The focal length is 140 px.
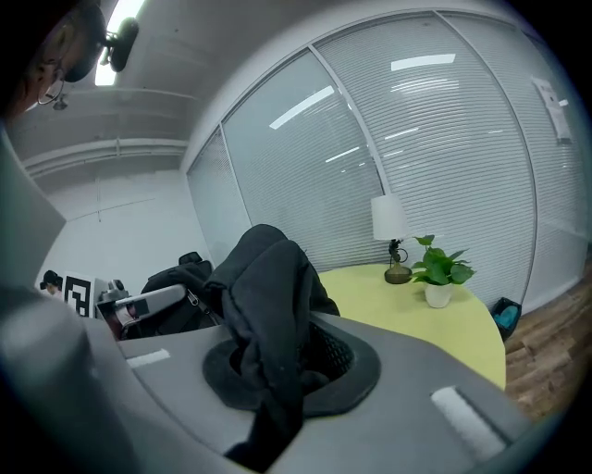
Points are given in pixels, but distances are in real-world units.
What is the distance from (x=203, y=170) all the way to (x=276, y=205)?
120.0 cm

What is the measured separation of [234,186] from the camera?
123.0cm

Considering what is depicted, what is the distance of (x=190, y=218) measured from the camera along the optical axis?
1.747 m

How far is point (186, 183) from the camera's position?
5.805 ft

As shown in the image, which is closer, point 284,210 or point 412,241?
point 412,241

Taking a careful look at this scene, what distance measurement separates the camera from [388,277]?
1.853 ft

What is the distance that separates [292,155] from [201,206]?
147.5 cm

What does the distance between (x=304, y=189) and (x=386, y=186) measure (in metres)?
0.500

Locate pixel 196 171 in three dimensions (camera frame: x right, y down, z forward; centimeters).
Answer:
(-133.5, -87.8, 153.7)

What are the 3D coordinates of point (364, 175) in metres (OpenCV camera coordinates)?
(0.387, -0.350, 0.706)

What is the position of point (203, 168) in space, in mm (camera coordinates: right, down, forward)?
(-1155, -858, 1439)

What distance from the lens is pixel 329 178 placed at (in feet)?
2.655

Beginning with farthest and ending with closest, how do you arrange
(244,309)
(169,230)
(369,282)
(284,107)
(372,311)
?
(169,230)
(284,107)
(369,282)
(372,311)
(244,309)

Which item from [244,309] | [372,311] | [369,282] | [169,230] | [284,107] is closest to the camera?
[244,309]

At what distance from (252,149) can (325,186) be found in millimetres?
704

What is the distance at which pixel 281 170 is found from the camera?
0.954m

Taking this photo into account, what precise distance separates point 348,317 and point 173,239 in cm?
218.4

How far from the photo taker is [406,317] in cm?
34.0

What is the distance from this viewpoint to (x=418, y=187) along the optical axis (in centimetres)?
57.6

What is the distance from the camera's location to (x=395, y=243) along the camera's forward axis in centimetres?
52.8

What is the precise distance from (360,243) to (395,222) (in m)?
0.367

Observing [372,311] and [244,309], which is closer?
[244,309]
